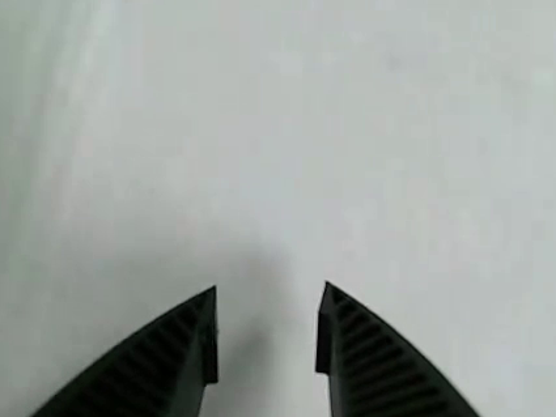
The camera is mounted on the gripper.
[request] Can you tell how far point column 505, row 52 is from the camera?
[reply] 166 mm
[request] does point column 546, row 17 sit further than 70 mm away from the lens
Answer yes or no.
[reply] Yes
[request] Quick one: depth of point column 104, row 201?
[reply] 162 mm
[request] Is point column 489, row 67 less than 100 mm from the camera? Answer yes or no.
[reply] No
